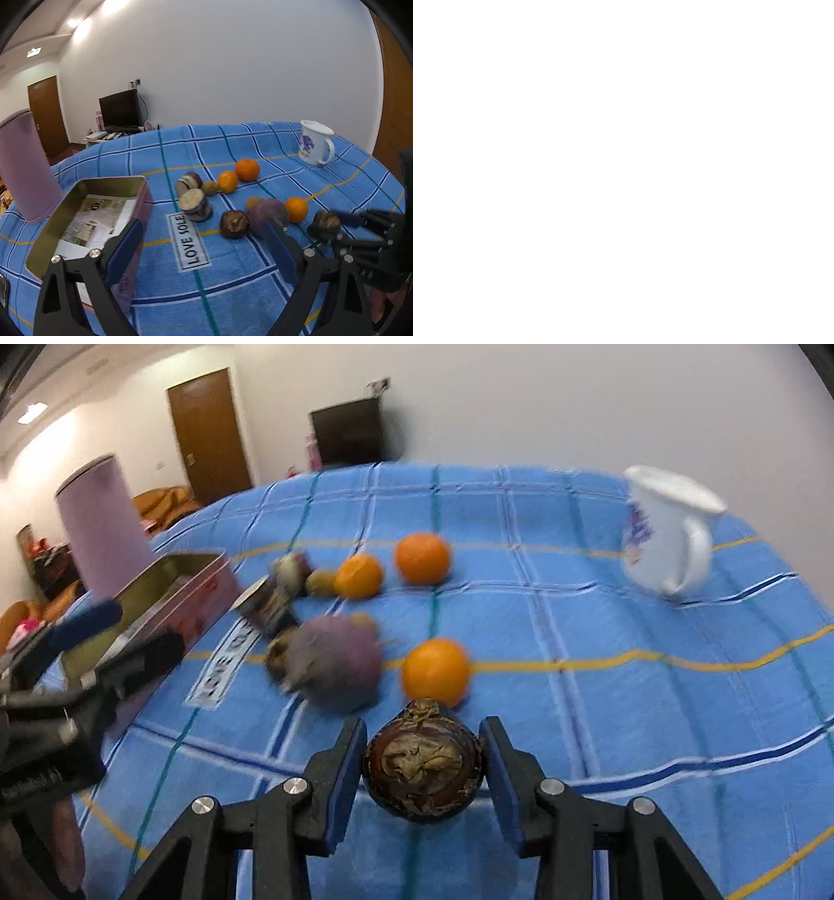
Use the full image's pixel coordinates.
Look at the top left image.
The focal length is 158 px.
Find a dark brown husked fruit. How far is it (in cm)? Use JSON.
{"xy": [234, 223], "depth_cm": 18.3}
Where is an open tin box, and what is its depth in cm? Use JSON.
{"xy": [85, 204], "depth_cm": 23.4}
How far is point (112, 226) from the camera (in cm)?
20.2
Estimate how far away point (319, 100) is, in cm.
87.5
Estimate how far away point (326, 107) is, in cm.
86.9
